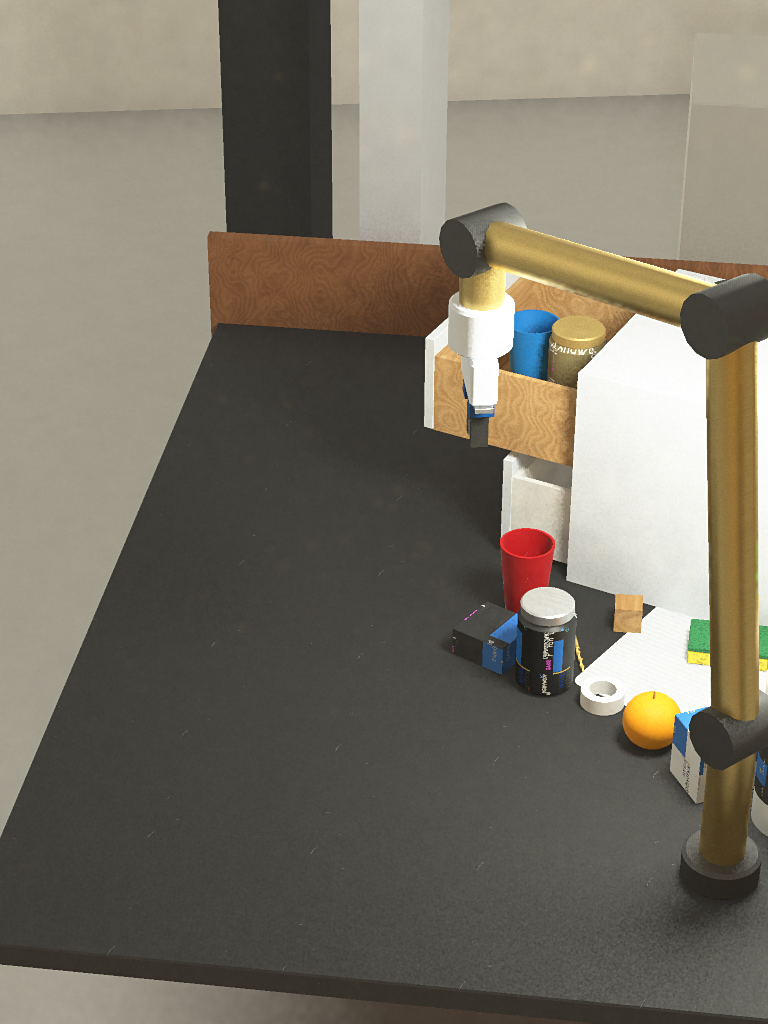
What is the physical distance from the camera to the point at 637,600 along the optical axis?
274.6 centimetres

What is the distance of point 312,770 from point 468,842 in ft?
0.69

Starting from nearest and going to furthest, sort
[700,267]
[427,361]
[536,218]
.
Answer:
[427,361] → [700,267] → [536,218]

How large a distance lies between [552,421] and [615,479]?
107 millimetres

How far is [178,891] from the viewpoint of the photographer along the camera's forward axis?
7.716ft

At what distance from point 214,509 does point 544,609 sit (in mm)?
578

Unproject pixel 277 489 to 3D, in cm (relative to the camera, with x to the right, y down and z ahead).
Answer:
(-14.3, -3.0, 302.4)

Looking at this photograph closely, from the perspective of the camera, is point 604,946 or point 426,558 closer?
point 604,946

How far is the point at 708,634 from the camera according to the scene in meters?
2.70

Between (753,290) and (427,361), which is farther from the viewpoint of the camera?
(427,361)

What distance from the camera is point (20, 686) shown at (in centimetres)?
371.6

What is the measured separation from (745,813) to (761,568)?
0.46m

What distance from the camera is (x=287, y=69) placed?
4024mm

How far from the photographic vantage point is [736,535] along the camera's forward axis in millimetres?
2148

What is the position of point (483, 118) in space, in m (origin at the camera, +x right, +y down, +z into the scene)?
(0.254, -1.005, 5.761)

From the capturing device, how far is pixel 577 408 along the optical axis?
2707 mm

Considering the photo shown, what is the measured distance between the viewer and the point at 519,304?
2.98 m
